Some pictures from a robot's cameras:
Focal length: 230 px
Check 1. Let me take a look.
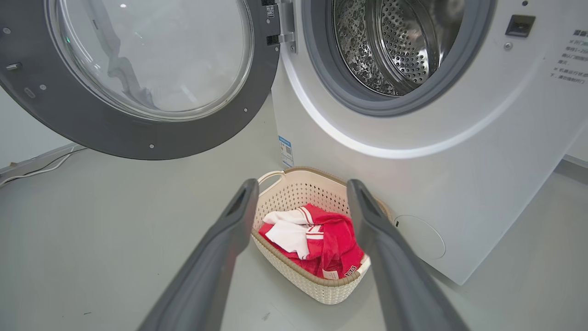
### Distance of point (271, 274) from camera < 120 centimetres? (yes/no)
Yes

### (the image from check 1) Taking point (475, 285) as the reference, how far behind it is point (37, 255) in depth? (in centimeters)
13.7

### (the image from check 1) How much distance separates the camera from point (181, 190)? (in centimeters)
78.1

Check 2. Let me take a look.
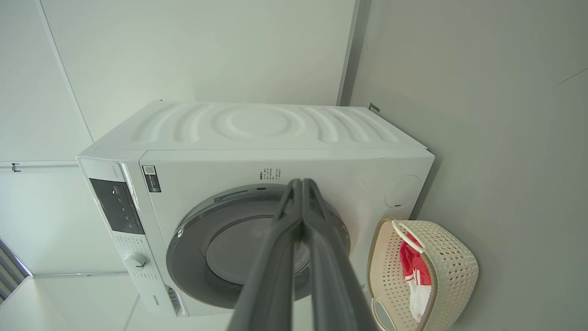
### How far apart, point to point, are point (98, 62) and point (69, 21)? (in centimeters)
10.0

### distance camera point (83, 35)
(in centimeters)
50.4

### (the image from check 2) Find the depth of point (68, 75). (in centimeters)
53.4

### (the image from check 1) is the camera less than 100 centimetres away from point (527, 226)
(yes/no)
Yes

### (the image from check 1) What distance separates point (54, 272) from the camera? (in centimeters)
56.0

